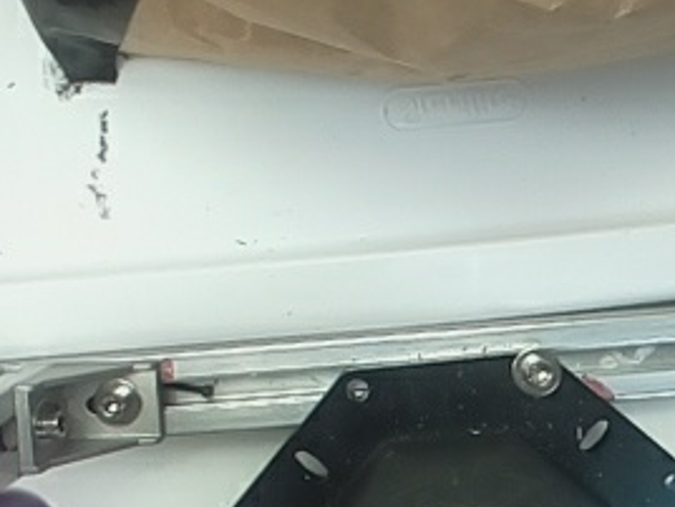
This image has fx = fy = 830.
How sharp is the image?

Somewhat blurry and low resolution

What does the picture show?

A close view of a white plastic-looking surface with brown paper-like material above it, and a metal rail with a bracket and a dark bolted plate below.

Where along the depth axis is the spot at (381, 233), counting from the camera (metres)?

I'd say 0.286 metres.

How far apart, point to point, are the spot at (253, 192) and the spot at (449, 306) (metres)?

Roughly 0.078 metres.

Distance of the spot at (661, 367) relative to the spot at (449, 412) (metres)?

~0.075 metres

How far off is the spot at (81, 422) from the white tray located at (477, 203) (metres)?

About 0.153 metres, straight-line.

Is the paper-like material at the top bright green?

No, the paper-like material at the top is brown.

